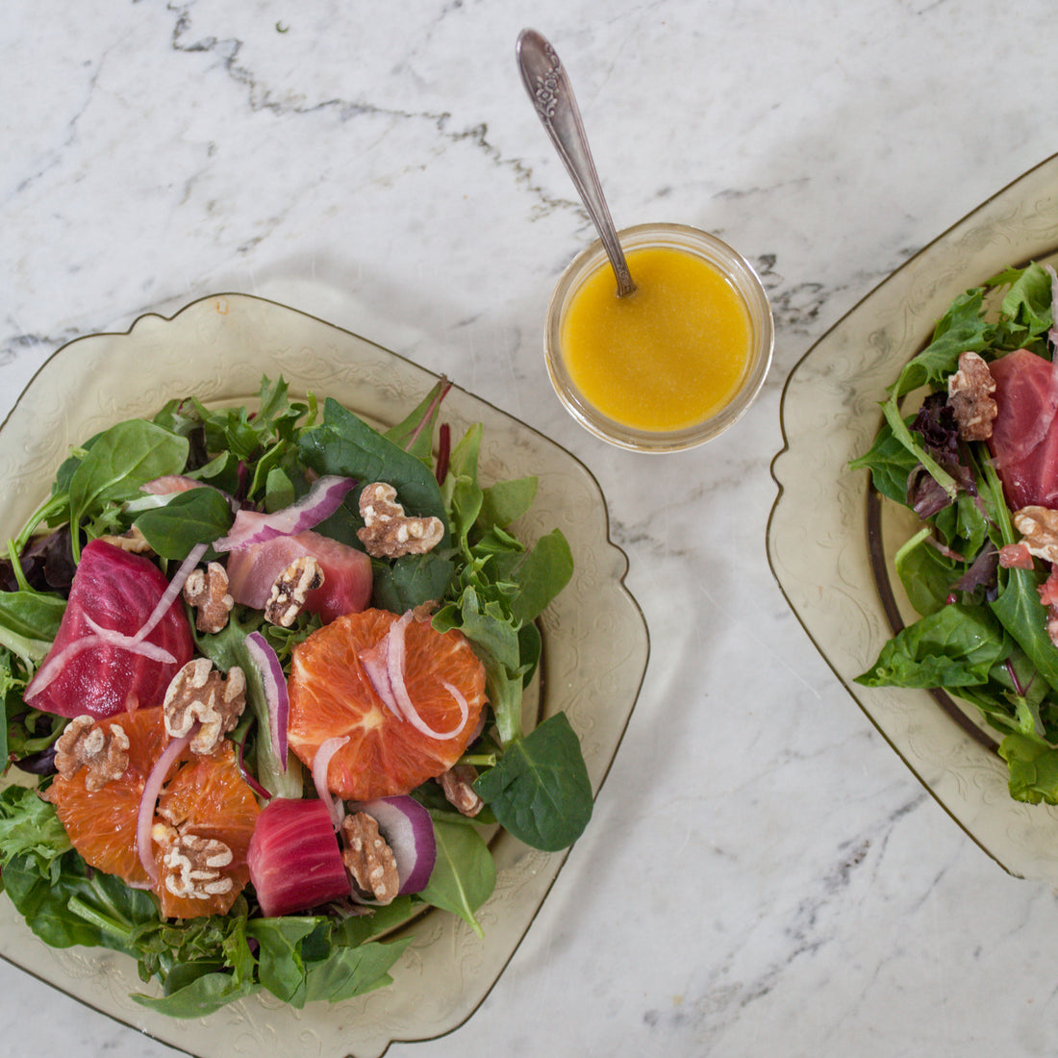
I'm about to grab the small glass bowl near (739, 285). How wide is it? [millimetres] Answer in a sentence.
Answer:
The width of the small glass bowl near (739, 285) is 77 mm.
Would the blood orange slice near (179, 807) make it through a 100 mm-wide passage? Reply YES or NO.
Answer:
YES.
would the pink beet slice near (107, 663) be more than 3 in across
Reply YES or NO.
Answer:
NO.
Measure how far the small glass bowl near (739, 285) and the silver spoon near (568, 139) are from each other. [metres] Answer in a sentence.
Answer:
The direct distance between the small glass bowl near (739, 285) and the silver spoon near (568, 139) works out to 0.084 m.
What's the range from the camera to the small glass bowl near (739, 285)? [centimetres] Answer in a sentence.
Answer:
The camera sees the small glass bowl near (739, 285) at a depth of 42.9 cm.
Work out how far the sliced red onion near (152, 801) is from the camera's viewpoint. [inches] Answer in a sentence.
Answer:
The distance between the lens and the sliced red onion near (152, 801) is 15.0 in.
